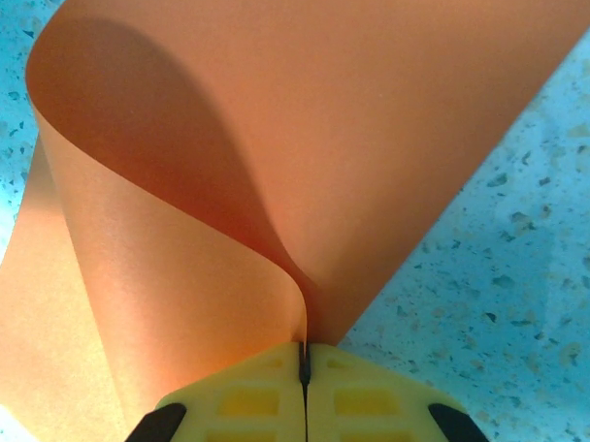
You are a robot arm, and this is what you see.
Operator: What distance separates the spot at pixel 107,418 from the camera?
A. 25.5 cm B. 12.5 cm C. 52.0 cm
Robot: B
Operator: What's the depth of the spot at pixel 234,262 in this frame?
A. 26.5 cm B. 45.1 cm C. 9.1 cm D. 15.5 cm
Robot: C
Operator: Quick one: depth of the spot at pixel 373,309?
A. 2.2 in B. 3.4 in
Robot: B
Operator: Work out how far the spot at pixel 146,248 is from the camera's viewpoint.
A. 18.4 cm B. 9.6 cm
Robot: B
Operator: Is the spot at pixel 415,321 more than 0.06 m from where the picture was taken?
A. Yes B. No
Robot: A
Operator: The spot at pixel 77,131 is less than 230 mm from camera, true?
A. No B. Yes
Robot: B
